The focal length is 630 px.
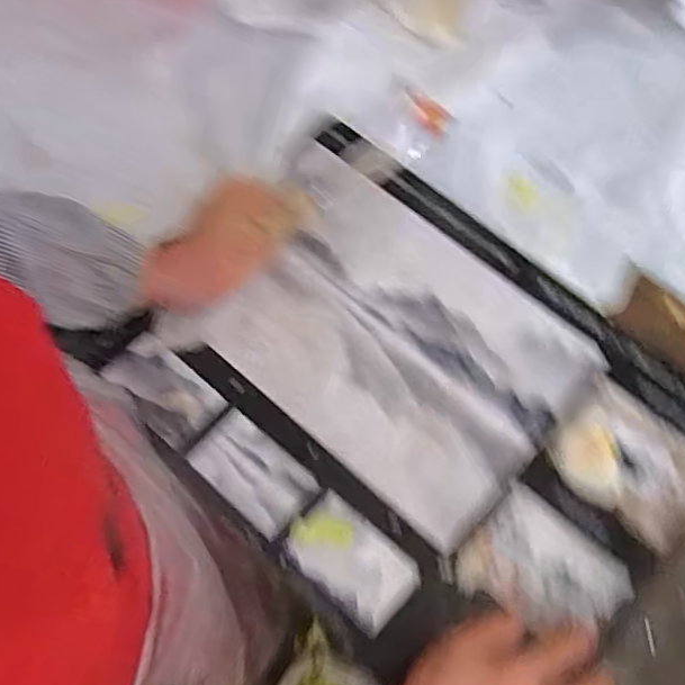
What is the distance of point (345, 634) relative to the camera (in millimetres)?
644

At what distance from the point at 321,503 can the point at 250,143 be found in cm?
35.9

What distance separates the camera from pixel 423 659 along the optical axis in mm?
426

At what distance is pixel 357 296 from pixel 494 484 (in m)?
0.204

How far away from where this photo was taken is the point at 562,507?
0.477m

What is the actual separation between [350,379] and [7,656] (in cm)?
34.2

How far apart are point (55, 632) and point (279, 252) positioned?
36.7cm

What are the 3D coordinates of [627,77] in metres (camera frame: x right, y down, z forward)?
(0.291, -0.268, 0.651)

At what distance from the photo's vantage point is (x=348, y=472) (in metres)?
0.500

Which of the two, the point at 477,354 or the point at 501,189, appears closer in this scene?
the point at 477,354

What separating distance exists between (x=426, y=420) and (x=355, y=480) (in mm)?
78

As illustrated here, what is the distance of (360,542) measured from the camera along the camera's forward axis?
1.549 feet

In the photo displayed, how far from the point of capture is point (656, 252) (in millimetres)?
582

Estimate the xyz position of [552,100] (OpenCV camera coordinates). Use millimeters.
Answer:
(212, -239, 644)

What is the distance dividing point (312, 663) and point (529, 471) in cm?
31.9

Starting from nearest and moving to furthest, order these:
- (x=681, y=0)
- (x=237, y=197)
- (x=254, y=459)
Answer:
(x=254, y=459)
(x=237, y=197)
(x=681, y=0)

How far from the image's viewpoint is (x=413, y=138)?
63.1cm

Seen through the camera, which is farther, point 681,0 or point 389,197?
point 681,0

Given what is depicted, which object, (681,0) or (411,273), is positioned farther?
(681,0)

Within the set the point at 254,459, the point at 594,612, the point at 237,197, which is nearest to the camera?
the point at 594,612

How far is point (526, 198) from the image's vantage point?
60.7 centimetres

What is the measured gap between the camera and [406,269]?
1.894ft

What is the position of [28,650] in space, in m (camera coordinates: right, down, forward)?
(-0.122, 0.121, 0.247)
